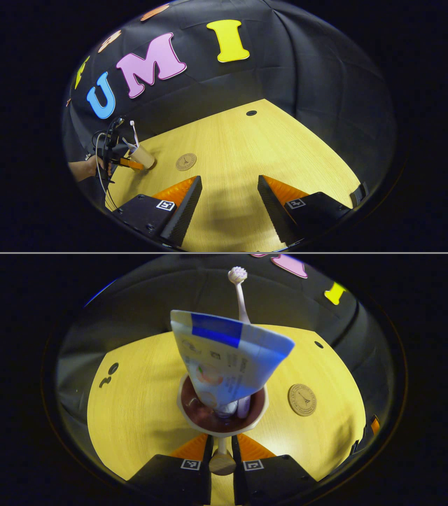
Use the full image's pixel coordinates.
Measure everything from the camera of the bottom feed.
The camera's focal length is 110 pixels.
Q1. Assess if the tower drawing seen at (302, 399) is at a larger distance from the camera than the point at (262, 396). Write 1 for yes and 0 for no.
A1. 1

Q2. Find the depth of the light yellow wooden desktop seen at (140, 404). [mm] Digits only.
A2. 191

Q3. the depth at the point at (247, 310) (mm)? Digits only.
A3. 277

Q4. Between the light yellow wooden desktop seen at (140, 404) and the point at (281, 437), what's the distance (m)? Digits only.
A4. 0.303

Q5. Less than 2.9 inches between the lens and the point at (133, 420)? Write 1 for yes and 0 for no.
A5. 0

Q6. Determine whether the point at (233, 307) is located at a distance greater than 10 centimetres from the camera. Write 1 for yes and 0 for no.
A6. 1

